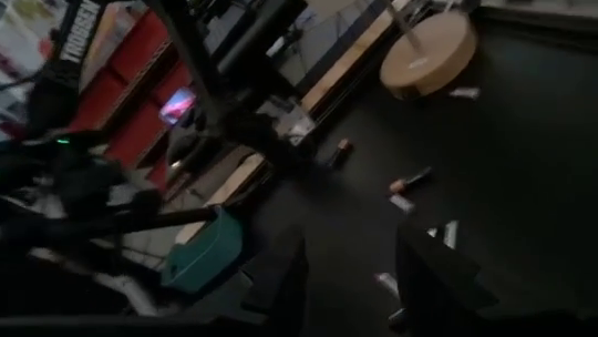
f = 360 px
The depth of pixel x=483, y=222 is 335 millimetres.
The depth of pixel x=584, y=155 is 302 millimetres.
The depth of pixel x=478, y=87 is 439 millimetres.
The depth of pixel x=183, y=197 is 3151 millimetres.
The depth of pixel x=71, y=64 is 484 millimetres.
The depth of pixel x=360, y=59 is 678 millimetres.
